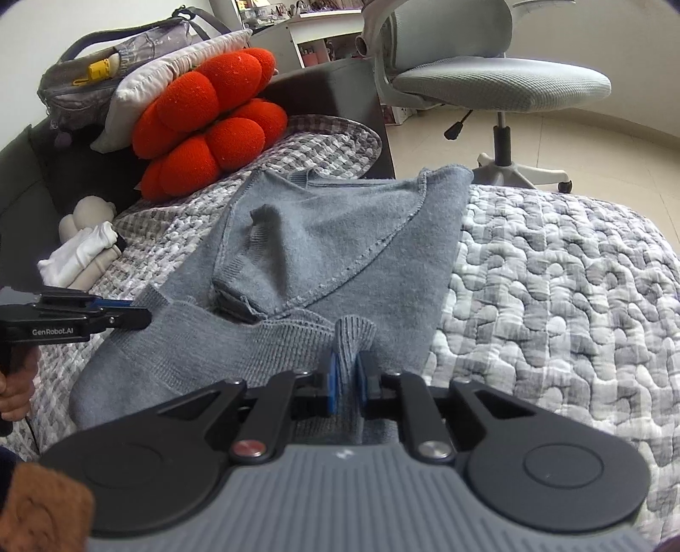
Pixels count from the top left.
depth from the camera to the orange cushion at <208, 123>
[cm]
Looks like 56.0 cm.

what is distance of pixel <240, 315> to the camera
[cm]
22.4 cm or so.

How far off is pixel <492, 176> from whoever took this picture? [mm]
Approximately 785 mm.

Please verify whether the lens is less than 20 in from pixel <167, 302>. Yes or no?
Yes.

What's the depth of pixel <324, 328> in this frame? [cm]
The depth is 16.5 cm.

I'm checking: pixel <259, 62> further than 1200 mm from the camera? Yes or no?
No.

